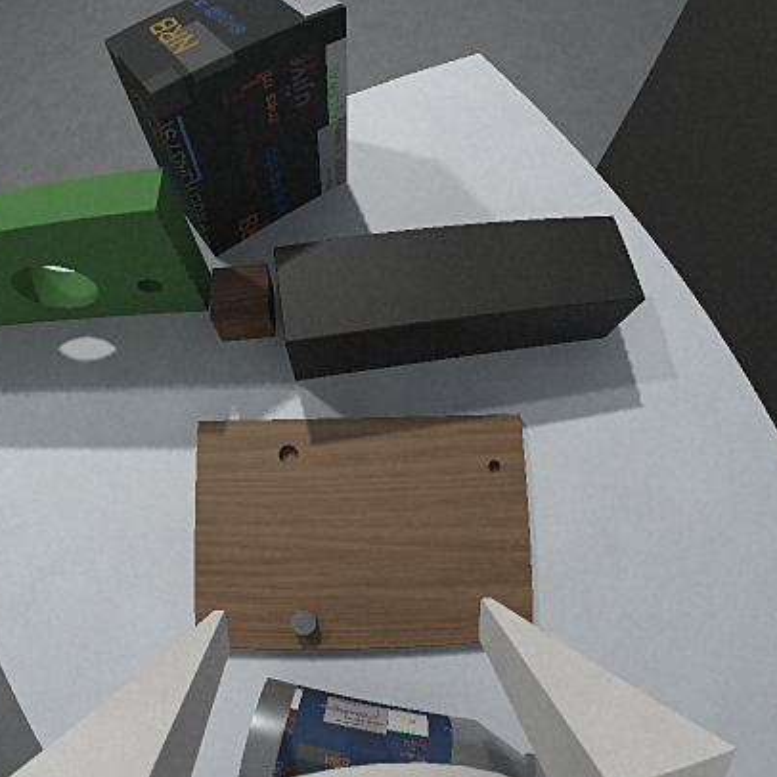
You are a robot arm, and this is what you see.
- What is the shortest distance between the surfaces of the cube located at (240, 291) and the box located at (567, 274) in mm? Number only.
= 6
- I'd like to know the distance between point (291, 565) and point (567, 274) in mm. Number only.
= 212
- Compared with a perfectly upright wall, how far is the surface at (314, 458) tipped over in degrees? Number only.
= 90
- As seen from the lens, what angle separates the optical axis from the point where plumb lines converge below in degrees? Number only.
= 18
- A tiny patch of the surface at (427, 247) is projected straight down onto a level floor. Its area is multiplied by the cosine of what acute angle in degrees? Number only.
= 0
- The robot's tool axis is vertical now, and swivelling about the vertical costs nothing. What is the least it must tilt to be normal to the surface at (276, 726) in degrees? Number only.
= 30
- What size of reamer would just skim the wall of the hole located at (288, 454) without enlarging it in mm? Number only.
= 11
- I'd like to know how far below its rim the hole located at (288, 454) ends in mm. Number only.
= 5
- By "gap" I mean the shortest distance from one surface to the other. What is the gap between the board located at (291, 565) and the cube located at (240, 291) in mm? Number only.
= 51
